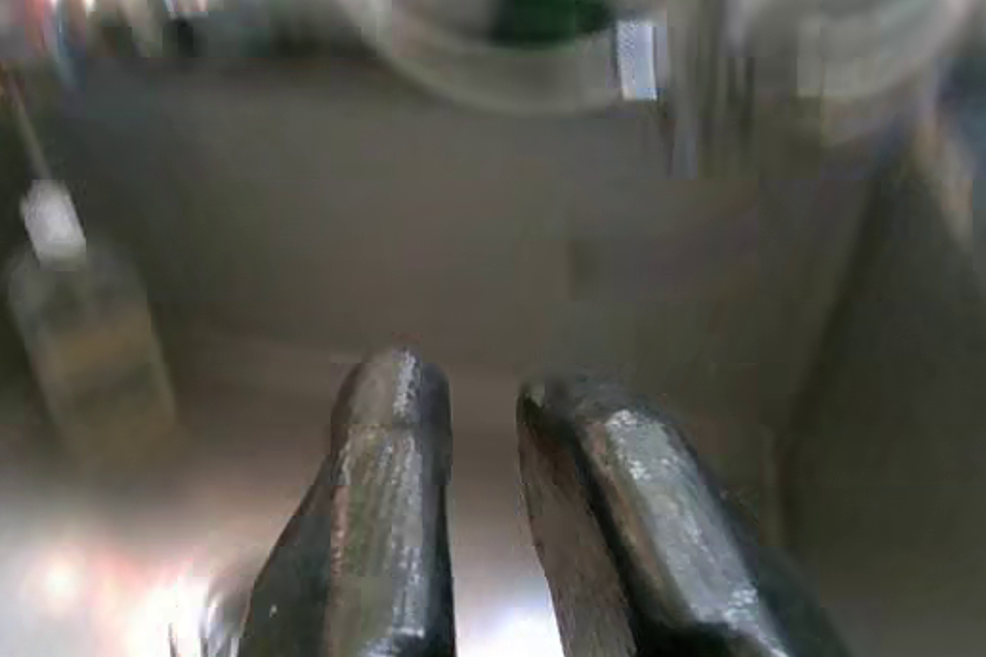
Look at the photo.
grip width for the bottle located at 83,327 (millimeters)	79
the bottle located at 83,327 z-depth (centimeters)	46
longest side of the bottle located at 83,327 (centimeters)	20
